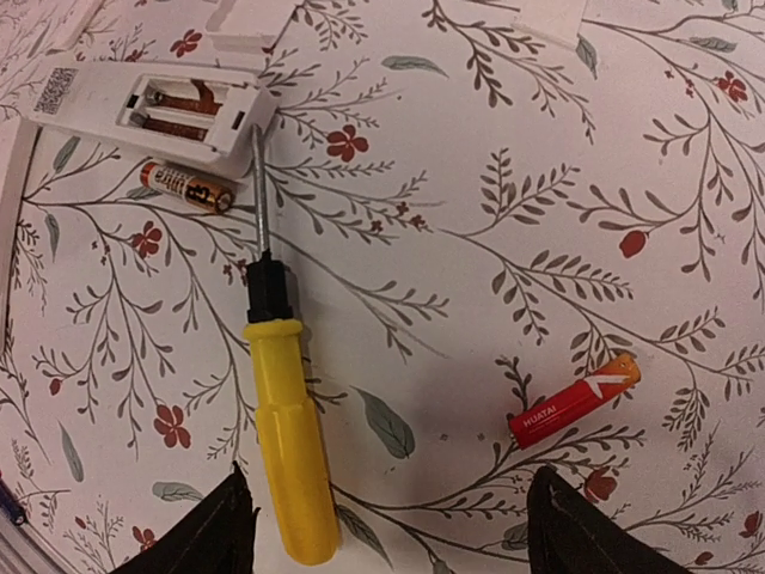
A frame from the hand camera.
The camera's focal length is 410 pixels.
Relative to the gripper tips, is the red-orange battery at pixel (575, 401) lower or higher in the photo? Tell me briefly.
The red-orange battery at pixel (575, 401) is higher in the photo.

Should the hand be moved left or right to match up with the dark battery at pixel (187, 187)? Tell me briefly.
Hmm, left.

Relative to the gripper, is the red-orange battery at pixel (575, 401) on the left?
no

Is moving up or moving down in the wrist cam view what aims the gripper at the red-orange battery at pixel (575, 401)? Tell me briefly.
Move the hand up.

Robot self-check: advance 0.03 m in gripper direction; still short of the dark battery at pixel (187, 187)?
yes

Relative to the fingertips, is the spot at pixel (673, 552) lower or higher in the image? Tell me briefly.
The spot at pixel (673, 552) is lower in the image.

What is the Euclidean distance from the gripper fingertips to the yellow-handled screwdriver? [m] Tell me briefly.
approx 0.035 m

